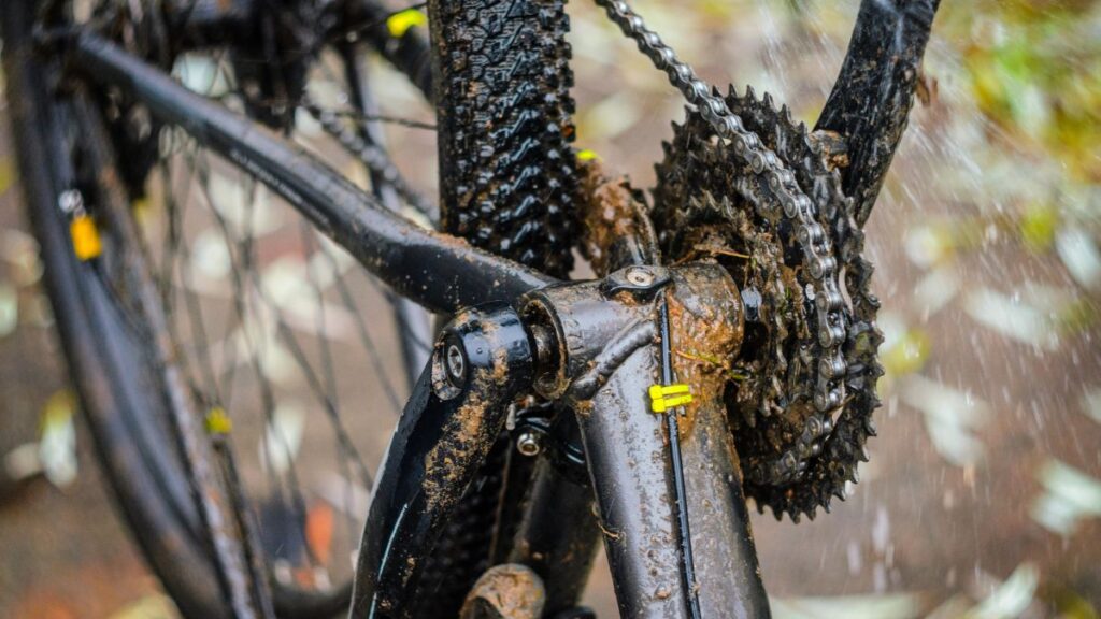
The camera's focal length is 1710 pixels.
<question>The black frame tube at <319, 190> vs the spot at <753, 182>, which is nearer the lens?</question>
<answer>The spot at <753, 182> is nearer.</answer>
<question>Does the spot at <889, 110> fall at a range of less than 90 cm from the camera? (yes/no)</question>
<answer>yes</answer>
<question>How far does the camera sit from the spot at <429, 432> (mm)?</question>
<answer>The spot at <429, 432> sits about 694 mm away.</answer>
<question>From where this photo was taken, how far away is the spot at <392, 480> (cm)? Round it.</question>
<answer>Estimated at 71 cm.</answer>
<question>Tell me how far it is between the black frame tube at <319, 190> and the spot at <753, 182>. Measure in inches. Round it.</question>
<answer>Around 10 in.</answer>
